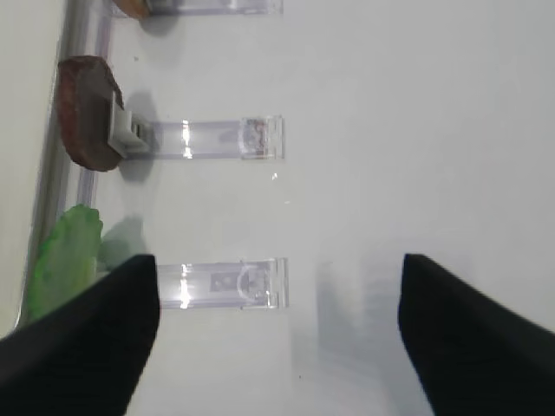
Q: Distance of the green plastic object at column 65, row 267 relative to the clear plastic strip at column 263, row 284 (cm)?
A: Roughly 14.5 cm
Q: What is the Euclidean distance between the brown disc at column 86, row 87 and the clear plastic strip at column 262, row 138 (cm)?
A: Roughly 14.5 cm
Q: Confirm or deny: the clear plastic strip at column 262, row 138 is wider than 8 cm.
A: No
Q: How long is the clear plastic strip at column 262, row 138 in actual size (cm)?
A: Roughly 12.2 cm
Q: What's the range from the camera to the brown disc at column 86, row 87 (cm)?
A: Roughly 30.6 cm
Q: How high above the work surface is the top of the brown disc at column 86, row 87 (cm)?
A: Roughly 9.5 cm
